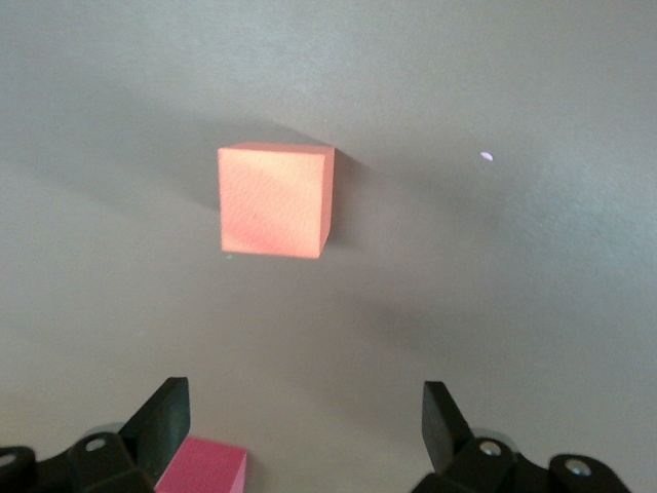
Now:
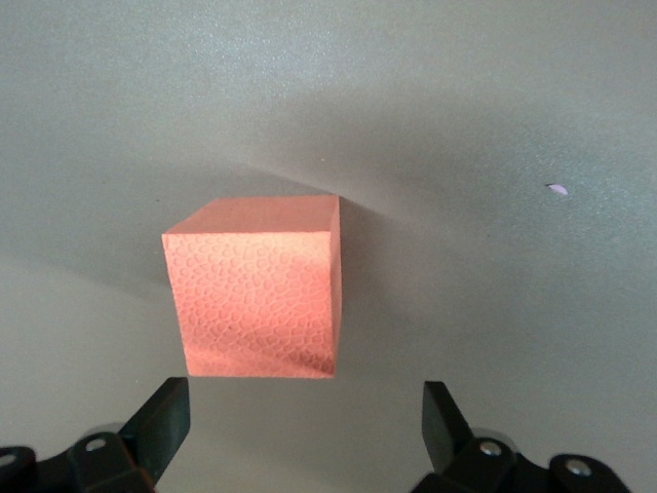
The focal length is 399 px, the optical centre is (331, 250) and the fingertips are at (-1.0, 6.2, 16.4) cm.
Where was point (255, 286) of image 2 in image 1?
[274, 188]
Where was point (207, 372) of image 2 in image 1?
[235, 247]
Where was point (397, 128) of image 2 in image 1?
[379, 103]
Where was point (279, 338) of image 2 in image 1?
[285, 226]
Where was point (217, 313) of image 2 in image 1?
[247, 205]
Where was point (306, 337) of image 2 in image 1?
[303, 227]
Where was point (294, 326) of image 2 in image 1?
[296, 218]
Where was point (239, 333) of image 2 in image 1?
[260, 220]
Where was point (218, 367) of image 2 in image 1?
[242, 243]
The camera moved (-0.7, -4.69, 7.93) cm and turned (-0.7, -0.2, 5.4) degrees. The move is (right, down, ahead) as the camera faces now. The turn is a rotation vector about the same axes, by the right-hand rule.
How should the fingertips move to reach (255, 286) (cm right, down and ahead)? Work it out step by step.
In image 1: (274, 188)
Lens distortion: small
Without the rotation = (274, 188) rotated by (0.7, 0.2, -5.4) degrees = (269, 189)
Disparity in y = 189 - 286 = -97 px
Pixels from centre = 189 - 250 = -61 px
Depth = (focal length · move down - pixels from centre · move ahead) / disparity = (399 · (-4.69) - (-61) · 7.93) / (-97) = (-1871.31 - (-483.73)) / (-97) = -1387.58 / (-97) = 14.3 cm
Right of the camera = (x - centre x) · depth / focal length = (255 - 331) · 14.3 / 399 = -2.7 cm
Down from the camera = (y - centre y) · depth / focal length = (286 - 250) · 14.3 / 399 = 1.3 cm
From the fingertips = (right, down, depth) - fingertips = (-2.7, 1.3, 14.3) - (-1.0, 6.2, 16.4) = (-1.7, -4.9, -2.1) cm
Would the fingertips close on that exact spot? no
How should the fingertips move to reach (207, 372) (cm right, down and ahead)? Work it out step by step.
In image 1: (235, 247)
Lens distortion: small
Without the rotation = (235, 247) rotated by (0.7, 0.2, -5.4) degrees = (236, 251)
Disparity in y = 251 - 372 = -121 px
Pixels from centre = 251 - 250 = 1 px
Depth = (focal length · move down - pixels from centre · move ahead) / disparity = (399 · (-4.69) - 1 · 7.93) / (-121) = (-1871.31 - 7.93) / (-121) = -1879.24 / (-121) = 15.5 cm
Right of the camera = (x - centre x) · depth / focal length = (207 - 331) · 15.5 / 399 = -4.8 cm
Down from the camera = (y - centre y) · depth / focal length = (372 - 250) · 15.5 / 399 = 4.7 cm
From the fingertips = (right, down, depth) - fingertips = (-4.8, 4.7, 15.5) - (-1.0, 6.2, 16.4) = (-3.8, -1.5, -0.9) cm
Would the fingertips close on that exact spot? maybe
